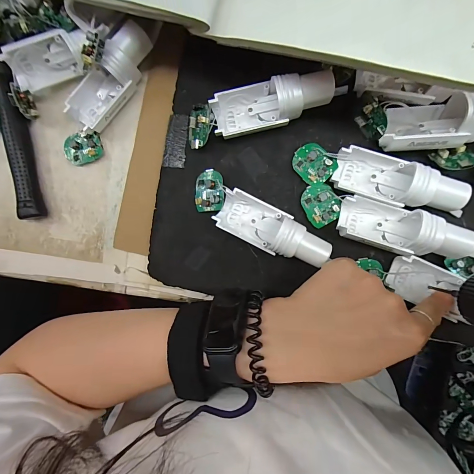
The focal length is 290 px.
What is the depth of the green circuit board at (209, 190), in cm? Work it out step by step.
Endpoints: (210, 168), (210, 212)
True span ≈ 3.7 cm
Span in the image = 212 - 168 = 44 px
Distance = focal length · true span / span in the image = 290 · 3.7 / 44 = 24.4 cm
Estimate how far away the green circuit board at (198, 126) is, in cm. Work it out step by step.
Endpoints: (198, 104), (198, 149)
True span ≈ 3.7 cm
Span in the image = 149 - 104 = 45 px
Distance = focal length · true span / span in the image = 290 · 3.7 / 45 = 23.8 cm
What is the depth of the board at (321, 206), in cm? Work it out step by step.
Endpoints: (310, 185), (330, 223)
True span ≈ 3.6 cm
Span in the image = √((330 - 310)² + (223 - 185)²) = 43 px
Distance = focal length · true span / span in the image = 290 · 3.6 / 43 = 24.3 cm
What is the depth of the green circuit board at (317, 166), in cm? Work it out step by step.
Endpoints: (296, 149), (330, 178)
True span ≈ 3.7 cm
Span in the image = √((330 - 296)² + (178 - 149)²) = 45 px
Distance = focal length · true span / span in the image = 290 · 3.7 / 45 = 23.8 cm
